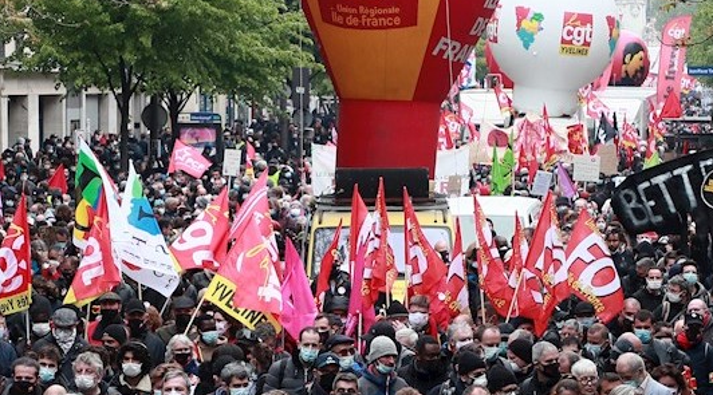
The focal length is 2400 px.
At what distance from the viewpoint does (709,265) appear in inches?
1027

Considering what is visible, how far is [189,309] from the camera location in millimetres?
19002

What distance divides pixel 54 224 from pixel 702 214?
8.01m

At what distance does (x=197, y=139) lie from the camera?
51201 mm

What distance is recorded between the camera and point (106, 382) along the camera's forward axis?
1499 centimetres

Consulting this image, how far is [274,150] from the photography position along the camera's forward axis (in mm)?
62034

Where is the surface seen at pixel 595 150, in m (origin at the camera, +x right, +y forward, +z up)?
(6.07, 61.09, 1.19)

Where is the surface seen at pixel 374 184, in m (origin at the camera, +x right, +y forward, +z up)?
(0.24, 31.75, 0.18)

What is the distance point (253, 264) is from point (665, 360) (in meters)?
4.01

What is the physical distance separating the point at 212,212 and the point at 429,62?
11.2 meters

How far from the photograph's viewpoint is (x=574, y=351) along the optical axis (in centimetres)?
1548

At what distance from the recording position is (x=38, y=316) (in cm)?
1897

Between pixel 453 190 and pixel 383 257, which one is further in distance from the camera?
pixel 453 190

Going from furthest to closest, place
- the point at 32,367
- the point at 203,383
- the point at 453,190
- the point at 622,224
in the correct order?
the point at 453,190 → the point at 622,224 → the point at 203,383 → the point at 32,367

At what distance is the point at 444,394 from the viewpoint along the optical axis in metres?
14.5

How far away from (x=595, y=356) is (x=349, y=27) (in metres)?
15.9

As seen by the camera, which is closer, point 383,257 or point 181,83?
point 383,257

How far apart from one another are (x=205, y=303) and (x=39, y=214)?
12161 mm

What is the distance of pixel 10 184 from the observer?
144 feet

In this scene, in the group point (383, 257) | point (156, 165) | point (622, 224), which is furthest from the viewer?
point (156, 165)

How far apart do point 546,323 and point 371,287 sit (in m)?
1.51

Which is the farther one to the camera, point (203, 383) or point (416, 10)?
point (416, 10)

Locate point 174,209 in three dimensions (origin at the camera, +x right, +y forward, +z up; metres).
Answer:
(-2.61, 34.50, -0.17)
